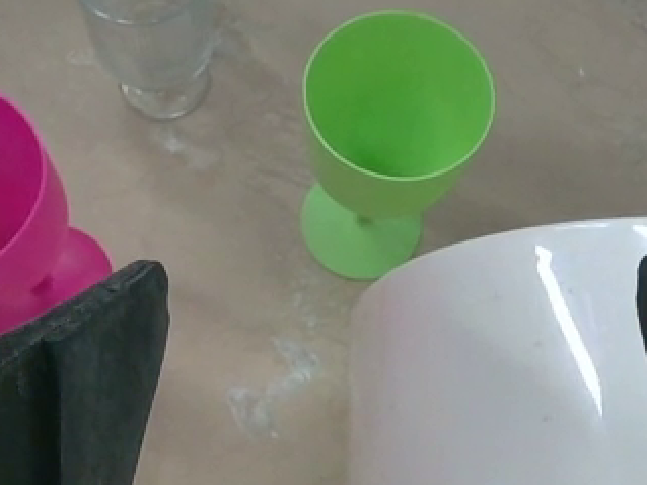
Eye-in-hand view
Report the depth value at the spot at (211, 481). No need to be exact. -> 18 inches
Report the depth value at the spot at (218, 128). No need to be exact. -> 20 inches
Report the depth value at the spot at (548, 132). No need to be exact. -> 21 inches
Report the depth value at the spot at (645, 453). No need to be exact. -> 9 inches
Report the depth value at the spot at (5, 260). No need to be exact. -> 12 inches
